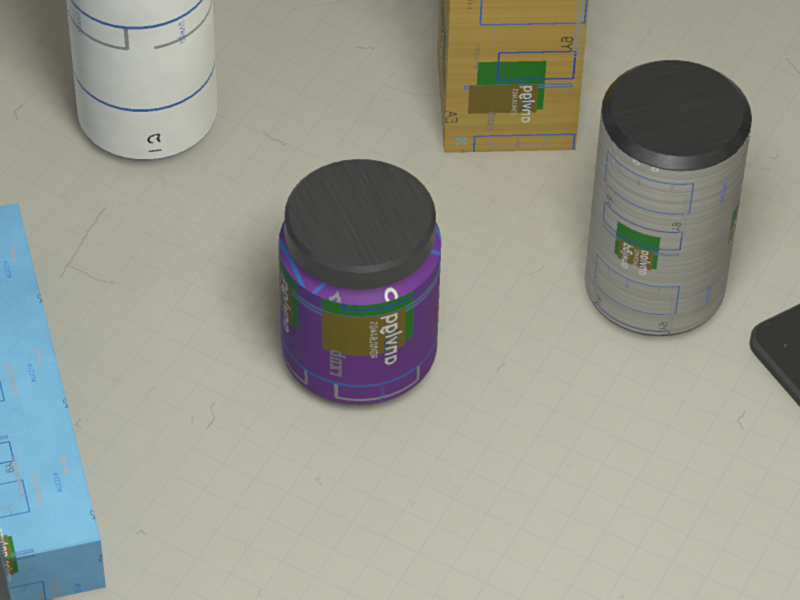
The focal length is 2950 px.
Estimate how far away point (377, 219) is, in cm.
127.9
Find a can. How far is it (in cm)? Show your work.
Pixel: (666, 196)
Edge pixels: (593, 189), (738, 205)
Span in pixels = sqrt((738 - 593)^2 + (205 - 189)^2) = 146 px
Physical span ≈ 6.5 cm
Depth = focal length * physical span / span in pixels = 2950 * 6.5 / 146 = 131.3 cm
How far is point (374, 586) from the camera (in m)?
1.27
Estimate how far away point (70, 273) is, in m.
1.38
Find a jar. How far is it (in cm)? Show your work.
Pixel: (359, 281)
Edge pixels: (353, 403), (363, 159)
Span in pixels = sqrt((363 - 353)^2 + (403 - 159)^2) = 244 px
Physical span ≈ 11.1 cm
Depth = focal length * physical span / span in pixels = 2950 * 11.1 / 244 = 134.2 cm
